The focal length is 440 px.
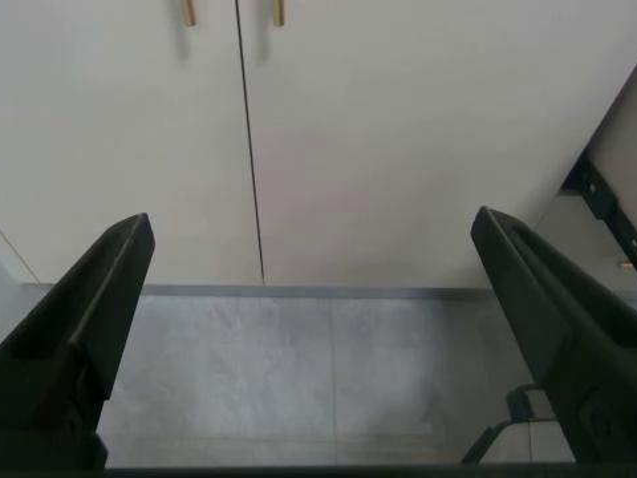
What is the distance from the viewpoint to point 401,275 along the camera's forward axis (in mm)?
769

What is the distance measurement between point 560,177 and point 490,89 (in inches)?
7.55

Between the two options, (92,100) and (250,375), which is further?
(250,375)

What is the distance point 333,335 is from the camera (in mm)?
851

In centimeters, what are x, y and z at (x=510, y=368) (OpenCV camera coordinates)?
(35.2, 23.8, 81.2)

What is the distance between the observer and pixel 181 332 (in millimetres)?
837

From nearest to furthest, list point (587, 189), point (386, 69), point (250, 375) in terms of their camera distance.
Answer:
point (386, 69), point (587, 189), point (250, 375)

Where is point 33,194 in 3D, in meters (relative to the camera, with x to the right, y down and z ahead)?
(-0.399, -0.063, 0.572)

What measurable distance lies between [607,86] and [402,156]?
232 mm

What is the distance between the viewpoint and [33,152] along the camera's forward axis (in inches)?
20.41

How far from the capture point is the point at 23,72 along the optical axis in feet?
1.44

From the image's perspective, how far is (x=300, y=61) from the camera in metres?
0.46

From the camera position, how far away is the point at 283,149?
0.54m

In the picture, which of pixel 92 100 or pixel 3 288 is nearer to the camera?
pixel 92 100

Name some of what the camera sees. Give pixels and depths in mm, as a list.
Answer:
- cabinet doors (392, 133): 535 mm

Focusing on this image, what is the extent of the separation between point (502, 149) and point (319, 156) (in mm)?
232

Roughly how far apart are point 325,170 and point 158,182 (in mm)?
228

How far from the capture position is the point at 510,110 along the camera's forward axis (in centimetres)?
52.0
